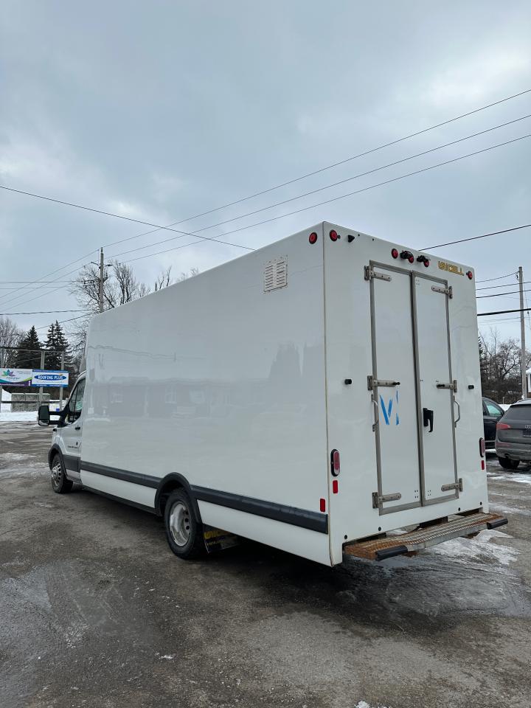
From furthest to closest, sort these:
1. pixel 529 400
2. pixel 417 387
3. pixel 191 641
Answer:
pixel 529 400
pixel 417 387
pixel 191 641

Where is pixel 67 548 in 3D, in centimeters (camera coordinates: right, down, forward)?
(-238, 233, 594)

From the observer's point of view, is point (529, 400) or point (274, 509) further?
point (529, 400)

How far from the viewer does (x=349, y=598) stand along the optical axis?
4.38 metres

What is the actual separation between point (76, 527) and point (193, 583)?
2.87m

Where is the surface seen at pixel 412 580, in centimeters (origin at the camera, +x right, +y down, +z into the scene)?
(144, 222, 484)

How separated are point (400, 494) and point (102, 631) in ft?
8.52

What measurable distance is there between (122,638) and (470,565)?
11.9 ft

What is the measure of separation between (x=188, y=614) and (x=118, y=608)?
0.64 meters

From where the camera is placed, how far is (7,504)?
8227 millimetres

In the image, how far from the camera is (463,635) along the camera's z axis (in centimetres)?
369

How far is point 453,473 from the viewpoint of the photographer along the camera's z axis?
15.6 ft

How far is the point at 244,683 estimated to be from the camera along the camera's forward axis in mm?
3086

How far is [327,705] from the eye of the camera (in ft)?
9.30

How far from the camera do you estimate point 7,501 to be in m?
8.52

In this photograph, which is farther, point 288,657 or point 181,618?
point 181,618

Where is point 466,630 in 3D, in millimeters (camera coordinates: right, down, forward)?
(1525, 2102, 3758)

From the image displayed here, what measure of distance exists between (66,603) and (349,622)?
2.46 metres

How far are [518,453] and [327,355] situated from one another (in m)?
8.72

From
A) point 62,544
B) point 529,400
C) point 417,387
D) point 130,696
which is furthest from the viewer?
point 529,400

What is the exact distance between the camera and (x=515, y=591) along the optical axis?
4555 millimetres

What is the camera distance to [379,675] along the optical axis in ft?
10.3

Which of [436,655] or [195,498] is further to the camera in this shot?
[195,498]
